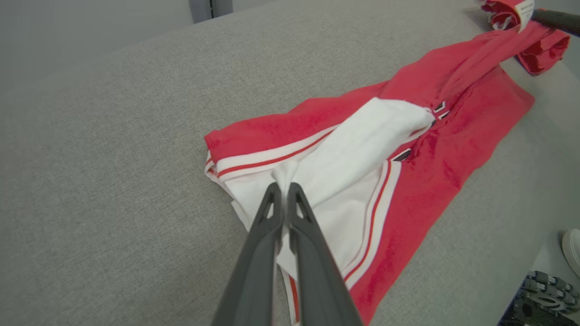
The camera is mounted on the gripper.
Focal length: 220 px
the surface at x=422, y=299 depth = 190 mm.
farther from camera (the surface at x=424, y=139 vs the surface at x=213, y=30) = The surface at x=213, y=30.
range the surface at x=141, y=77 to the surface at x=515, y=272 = 435 mm.
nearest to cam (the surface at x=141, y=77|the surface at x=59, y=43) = The surface at x=141, y=77.
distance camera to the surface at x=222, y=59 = 252 mm.
